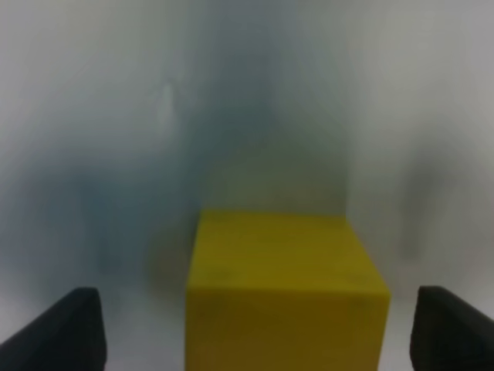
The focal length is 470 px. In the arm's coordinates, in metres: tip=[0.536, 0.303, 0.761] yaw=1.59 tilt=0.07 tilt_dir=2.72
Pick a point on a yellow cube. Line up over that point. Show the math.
Yellow cube: pixel (285, 286)
Where the gripper would land: (264, 302)
Gap right in the picture ~ 0.003 m
Gap up in the picture ~ 0.017 m
Picture right, in the arm's axes = (cos(yaw), sin(yaw)) = (cos(1.59), sin(1.59)) = (-0.019, 1.000)
Picture up, in the arm's axes = (-sin(yaw), cos(yaw)) = (-1.000, -0.019)
Move = gap right * picture right + gap up * picture up = 0.003 * (-0.019, 1.000) + 0.017 * (-1.000, -0.019) = (-0.017, 0.003) m
Target = tip + move = (0.536, 0.303) + (-0.017, 0.003) = (0.519, 0.306) m
Length of the move = sqrt((-0.017)**2 + 0.003**2) = 0.017 m
Already lined up (within 0.02 m)? 0.017 < 0.02, so yes
